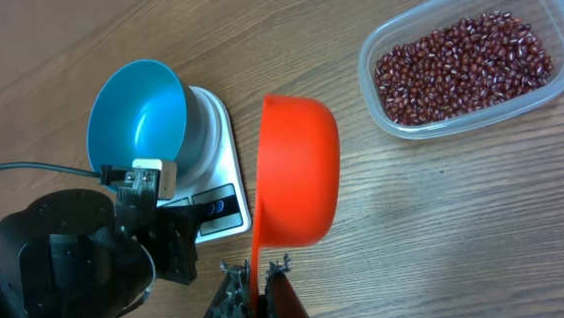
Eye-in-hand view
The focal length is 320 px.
Give me the range from the camera to the point at x=37, y=131.
approx. 636 mm
Can you estimate how far the point at x=37, y=131 is from the point at x=501, y=14?
approx. 783 mm
The point at x=355, y=138 is how far from the camera?
approx. 378 mm
the point at x=134, y=9 further from lens than the point at x=501, y=14
yes
The point at x=418, y=298 is how far from the camera?
approx. 327 mm
Tell me the distance between the camera and the point at x=19, y=21.
approx. 555 mm
